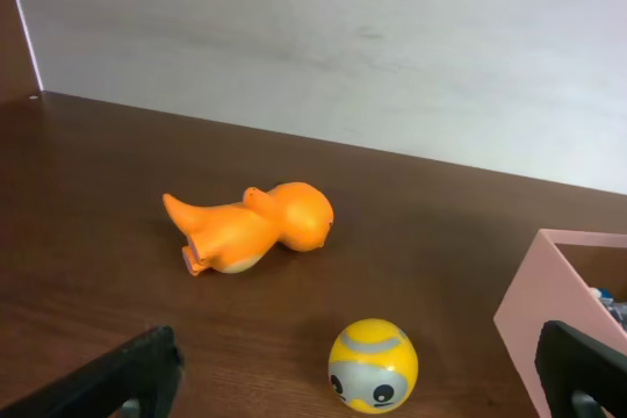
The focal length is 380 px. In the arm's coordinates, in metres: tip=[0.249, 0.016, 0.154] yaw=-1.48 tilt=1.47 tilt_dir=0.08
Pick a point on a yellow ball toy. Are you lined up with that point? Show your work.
Yellow ball toy: pixel (373, 365)
Going straight down, the gripper lands: below the picture
Offset right in the picture ≈ 0.025 m
Offset up in the picture ≈ 0.079 m
Picture right, in the arm's axes = (cos(yaw), sin(yaw)) = (cos(-1.48), sin(-1.48)) = (0.091, -0.996)
Picture up, in the arm's axes = (-sin(yaw), cos(yaw)) = (0.996, 0.091)
Move = offset right × picture right + offset up × picture up = 0.025 × (0.091, -0.996) + 0.079 × (0.996, 0.091) = (0.081, -0.018) m
New position = tip + move = (0.249, 0.016) + (0.081, -0.018) = (0.330, -0.002) m
Distance to move = √(0.081² + (-0.018)²) = 0.083 m
Lined up (within 0.02 m)? 0.083 ≥ 0.02, so no
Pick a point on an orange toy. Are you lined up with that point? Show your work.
Orange toy: pixel (233, 231)
Going straight down, the gripper lands: below the picture
Offset right in the picture ≈ -0.088 m
Offset up in the picture ≈ 0.187 m
Picture right, in the arm's axes = (cos(yaw), sin(yaw)) = (cos(-1.48), sin(-1.48)) = (0.091, -0.996)
Picture up, in the arm's axes = (-sin(yaw), cos(yaw)) = (0.996, 0.091)
Move = offset right × picture right + offset up × picture up = -0.088 × (0.091, -0.996) + 0.187 × (0.996, 0.091) = (0.178, 0.105) m
New position = tip + move = (0.249, 0.016) + (0.178, 0.105) = (0.427, 0.121) m
Distance to move = √(0.178² + 0.105²) = 0.207 m
Lined up (within 0.02 m)? 0.207 ≥ 0.02, so no
